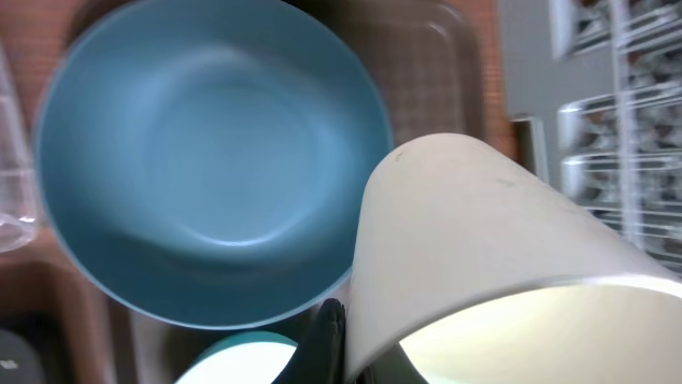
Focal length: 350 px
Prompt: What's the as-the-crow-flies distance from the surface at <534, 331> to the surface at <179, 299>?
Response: I'd say 0.190 meters.

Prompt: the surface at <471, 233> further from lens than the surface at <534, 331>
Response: no

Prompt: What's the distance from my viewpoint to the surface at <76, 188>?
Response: It's 0.197 meters away.

